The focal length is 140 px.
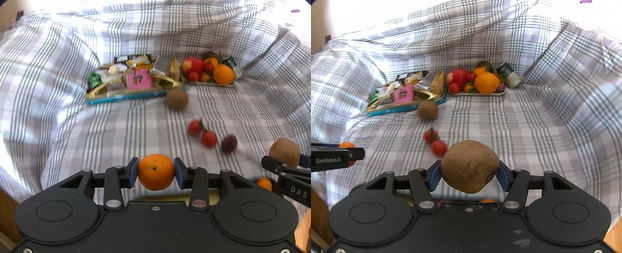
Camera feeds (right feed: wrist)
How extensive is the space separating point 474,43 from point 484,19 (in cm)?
10.4

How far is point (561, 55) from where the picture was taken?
1.067ft

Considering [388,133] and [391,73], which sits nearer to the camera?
[388,133]

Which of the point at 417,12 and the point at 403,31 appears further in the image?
the point at 403,31

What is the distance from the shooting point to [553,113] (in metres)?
0.35

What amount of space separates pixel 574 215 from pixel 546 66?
0.46 m

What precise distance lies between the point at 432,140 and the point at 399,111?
201mm

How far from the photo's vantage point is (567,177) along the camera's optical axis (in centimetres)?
23.0

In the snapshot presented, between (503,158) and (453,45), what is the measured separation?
416mm

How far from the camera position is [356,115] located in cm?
42.2

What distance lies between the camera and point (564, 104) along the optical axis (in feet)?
0.97

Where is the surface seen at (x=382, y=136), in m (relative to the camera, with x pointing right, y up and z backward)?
(-0.241, -0.022, -0.349)

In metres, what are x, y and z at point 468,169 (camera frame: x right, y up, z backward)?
(-0.002, -0.031, -0.106)

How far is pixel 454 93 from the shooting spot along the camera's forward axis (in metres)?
0.44

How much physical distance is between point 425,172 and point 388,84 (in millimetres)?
564

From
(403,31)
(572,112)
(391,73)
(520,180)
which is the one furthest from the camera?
(391,73)

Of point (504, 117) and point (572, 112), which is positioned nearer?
point (572, 112)

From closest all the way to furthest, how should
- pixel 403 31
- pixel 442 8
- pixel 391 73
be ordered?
1. pixel 442 8
2. pixel 403 31
3. pixel 391 73

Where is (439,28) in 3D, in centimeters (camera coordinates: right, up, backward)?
(-11.2, 36.5, -42.9)

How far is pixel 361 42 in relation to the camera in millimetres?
393

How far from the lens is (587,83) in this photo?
224mm

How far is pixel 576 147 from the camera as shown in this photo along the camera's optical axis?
0.26 m

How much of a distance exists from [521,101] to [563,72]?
6.23 inches
